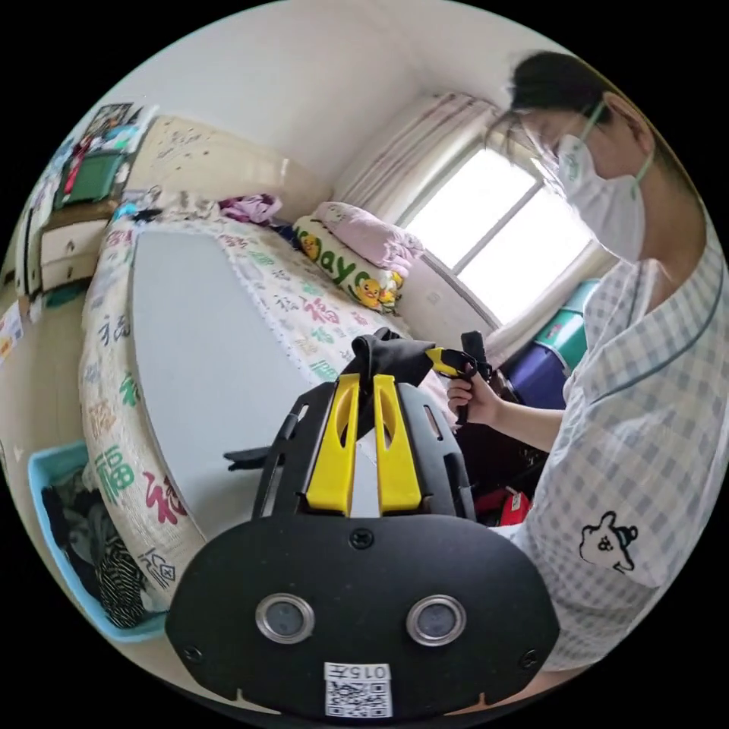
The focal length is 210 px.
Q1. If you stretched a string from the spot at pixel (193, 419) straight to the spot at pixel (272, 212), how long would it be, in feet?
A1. 6.1

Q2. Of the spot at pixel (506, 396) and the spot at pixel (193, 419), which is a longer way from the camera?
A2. spot at pixel (506, 396)

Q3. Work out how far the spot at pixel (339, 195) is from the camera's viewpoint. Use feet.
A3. 6.3

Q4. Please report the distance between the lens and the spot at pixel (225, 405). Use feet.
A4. 1.5

